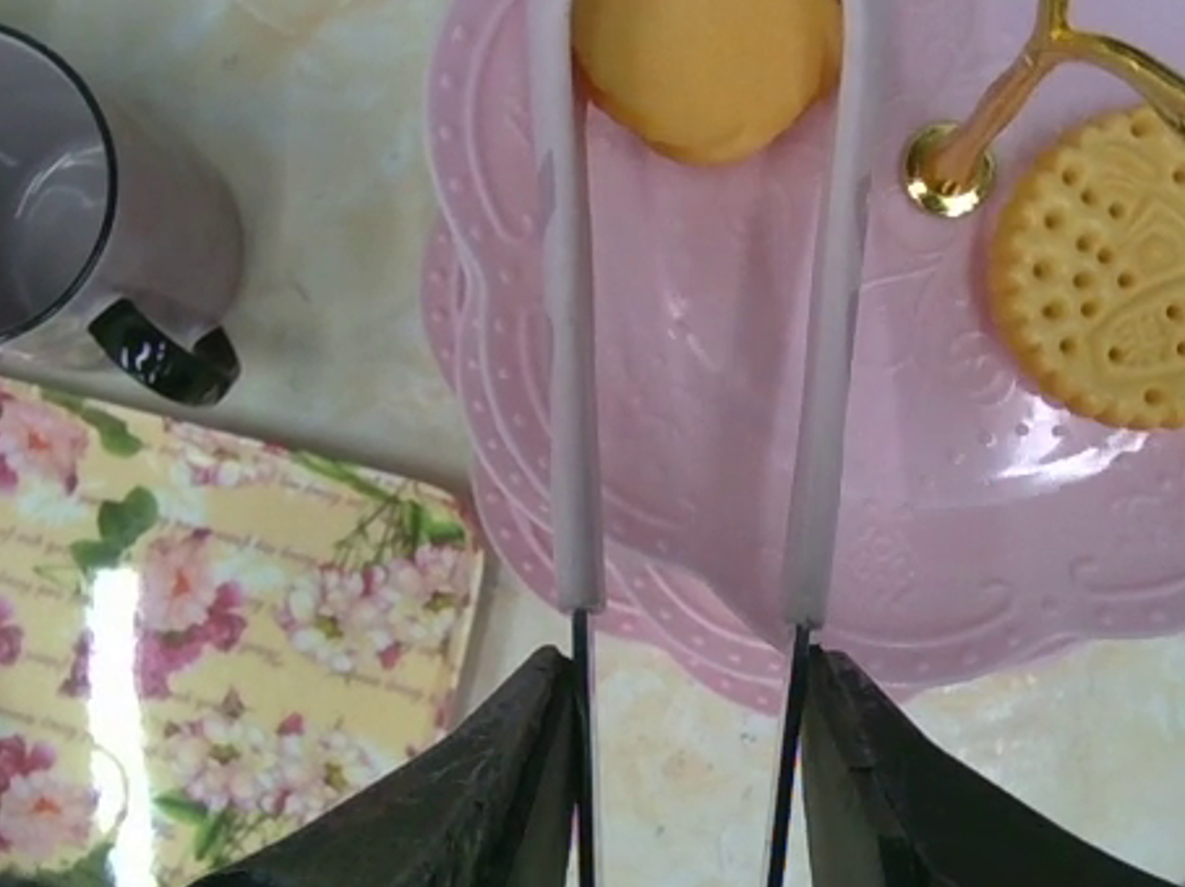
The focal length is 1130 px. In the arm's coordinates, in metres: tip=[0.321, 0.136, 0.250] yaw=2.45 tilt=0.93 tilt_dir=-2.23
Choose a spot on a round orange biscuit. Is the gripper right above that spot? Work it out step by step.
Round orange biscuit: pixel (1152, 259)
Spot straight below the gripper: (731, 615)
Offset right in the picture ≈ 0.065 m
Offset up in the picture ≈ 0.059 m
Picture right, in the arm's axes = (cos(yaw), sin(yaw)) = (cos(2.45), sin(2.45)) = (-0.770, 0.638)
Picture up, in the arm's axes = (-sin(yaw), cos(yaw)) = (-0.638, -0.770)
Move = offset right × picture right + offset up × picture up = 0.065 × (-0.770, 0.638) + 0.059 × (-0.638, -0.770) = (-0.088, -0.004) m
Goal = tip + move = (0.321, 0.136) + (-0.088, -0.004) = (0.233, 0.132) m
Length of the move = √((-0.088)² + (-0.004)²) = 0.088 m
Lined up (within 0.02 m)? 0.088 ≥ 0.02, so no
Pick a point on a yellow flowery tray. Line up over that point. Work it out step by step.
Yellow flowery tray: pixel (45, 635)
Spot straight below the gripper: (731, 615)
Offset right in the picture ≈ -0.234 m
Offset up in the picture ≈ -0.009 m
Picture right, in the arm's axes = (cos(yaw), sin(yaw)) = (cos(2.45), sin(2.45)) = (-0.770, 0.638)
Picture up, in the arm's axes = (-sin(yaw), cos(yaw)) = (-0.638, -0.770)
Move = offset right × picture right + offset up × picture up = -0.234 × (-0.770, 0.638) + (-0.009) × (-0.638, -0.770) = (0.186, -0.142) m
Goal = tip + move = (0.321, 0.136) + (0.186, -0.142) = (0.507, -0.006) m
Length of the move = √(0.186² + (-0.142)²) = 0.234 m
Already lined up (within 0.02 m)? 0.234 ≥ 0.02, so no
